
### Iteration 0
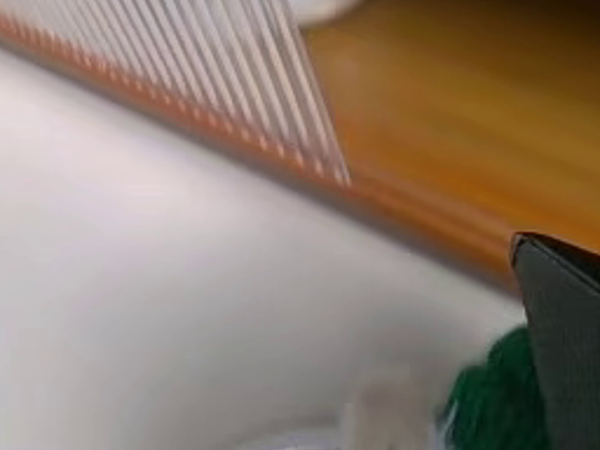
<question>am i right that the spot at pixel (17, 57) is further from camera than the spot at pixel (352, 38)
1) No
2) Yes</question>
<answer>2</answer>
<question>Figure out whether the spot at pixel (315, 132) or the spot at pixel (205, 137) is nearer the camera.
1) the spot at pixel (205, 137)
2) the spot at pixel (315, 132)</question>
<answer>2</answer>
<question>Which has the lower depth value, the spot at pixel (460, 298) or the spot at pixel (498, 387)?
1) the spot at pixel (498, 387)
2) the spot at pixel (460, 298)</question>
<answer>1</answer>

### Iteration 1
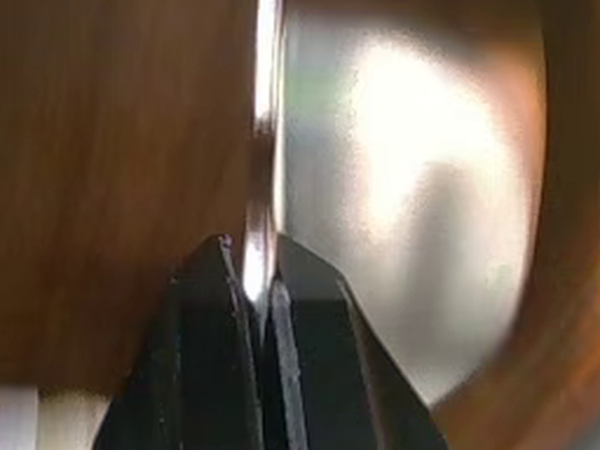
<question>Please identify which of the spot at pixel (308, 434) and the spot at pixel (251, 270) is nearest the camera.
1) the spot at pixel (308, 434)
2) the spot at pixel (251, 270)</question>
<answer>1</answer>
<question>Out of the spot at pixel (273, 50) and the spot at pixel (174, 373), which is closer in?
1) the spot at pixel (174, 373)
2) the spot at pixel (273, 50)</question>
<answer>1</answer>
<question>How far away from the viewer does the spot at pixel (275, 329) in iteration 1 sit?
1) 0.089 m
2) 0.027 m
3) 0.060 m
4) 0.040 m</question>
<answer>1</answer>
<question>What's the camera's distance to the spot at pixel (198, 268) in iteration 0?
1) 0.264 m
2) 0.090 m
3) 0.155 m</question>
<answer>1</answer>
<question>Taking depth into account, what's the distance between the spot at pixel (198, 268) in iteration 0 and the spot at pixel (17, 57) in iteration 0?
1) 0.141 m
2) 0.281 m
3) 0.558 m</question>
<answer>1</answer>
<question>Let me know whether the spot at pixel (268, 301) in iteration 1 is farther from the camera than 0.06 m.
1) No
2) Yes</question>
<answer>2</answer>
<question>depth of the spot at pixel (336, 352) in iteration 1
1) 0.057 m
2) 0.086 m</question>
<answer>2</answer>
